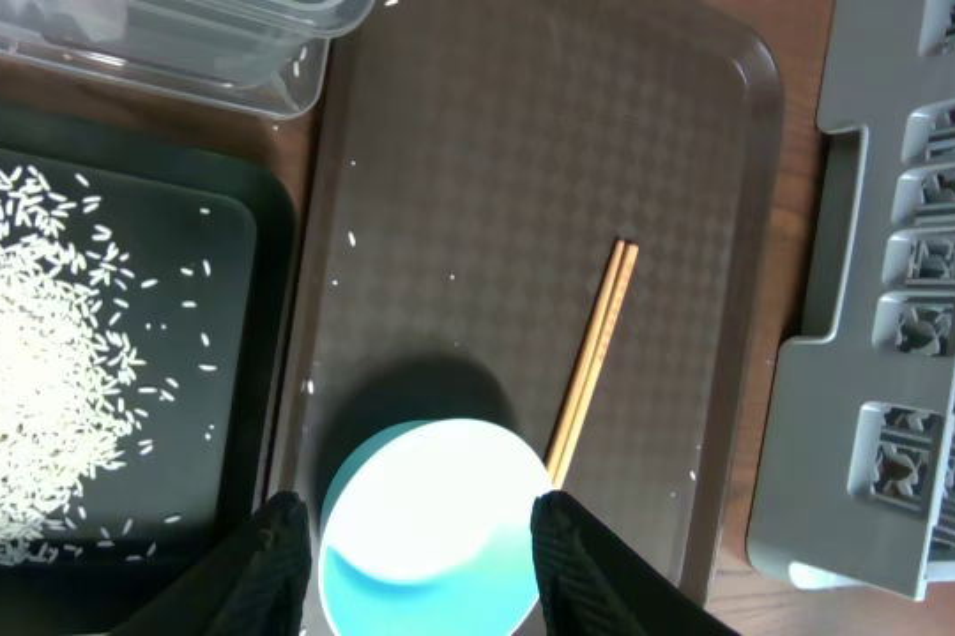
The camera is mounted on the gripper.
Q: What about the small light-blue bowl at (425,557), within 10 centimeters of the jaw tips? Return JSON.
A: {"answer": false}
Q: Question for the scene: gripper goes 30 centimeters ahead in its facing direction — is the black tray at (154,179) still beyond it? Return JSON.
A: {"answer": false}
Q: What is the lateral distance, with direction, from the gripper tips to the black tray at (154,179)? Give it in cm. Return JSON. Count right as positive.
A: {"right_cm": -11.1}
